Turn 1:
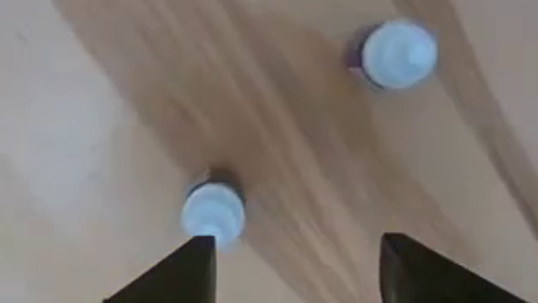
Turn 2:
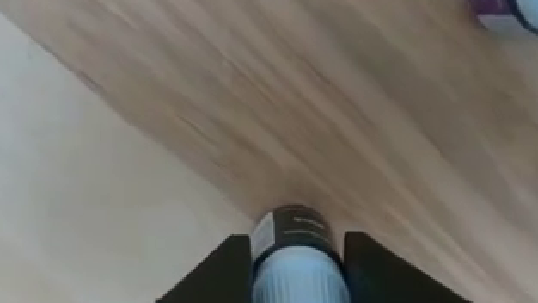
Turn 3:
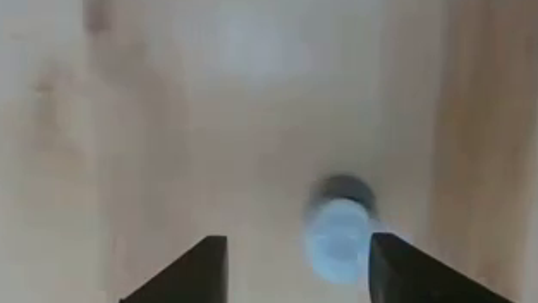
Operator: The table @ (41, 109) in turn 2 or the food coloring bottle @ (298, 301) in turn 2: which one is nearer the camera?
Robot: the food coloring bottle
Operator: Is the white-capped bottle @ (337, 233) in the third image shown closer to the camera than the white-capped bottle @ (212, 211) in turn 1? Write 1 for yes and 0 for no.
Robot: 1
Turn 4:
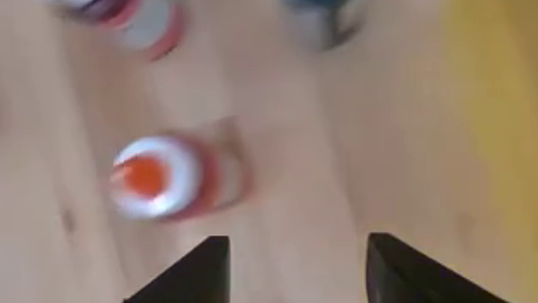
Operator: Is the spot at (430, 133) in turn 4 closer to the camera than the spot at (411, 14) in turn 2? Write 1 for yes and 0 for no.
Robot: 0
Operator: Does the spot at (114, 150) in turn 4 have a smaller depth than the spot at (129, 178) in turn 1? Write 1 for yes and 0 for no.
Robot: 0
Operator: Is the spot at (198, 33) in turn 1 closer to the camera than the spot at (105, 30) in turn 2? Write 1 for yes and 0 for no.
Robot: 0
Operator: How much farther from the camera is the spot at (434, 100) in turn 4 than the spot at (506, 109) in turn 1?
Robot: 7.9 centimeters
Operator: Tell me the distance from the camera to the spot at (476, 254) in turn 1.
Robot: 19.7 centimeters
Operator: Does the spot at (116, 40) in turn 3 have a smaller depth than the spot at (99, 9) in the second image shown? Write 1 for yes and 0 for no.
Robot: 0
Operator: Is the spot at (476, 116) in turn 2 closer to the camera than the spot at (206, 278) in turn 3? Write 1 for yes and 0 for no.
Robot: 0
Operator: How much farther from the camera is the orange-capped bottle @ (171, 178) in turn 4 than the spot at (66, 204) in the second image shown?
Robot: 5.7 centimeters
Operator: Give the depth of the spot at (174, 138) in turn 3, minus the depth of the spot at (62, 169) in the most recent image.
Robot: -13.1 centimeters
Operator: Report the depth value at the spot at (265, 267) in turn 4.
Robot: 27.8 centimeters
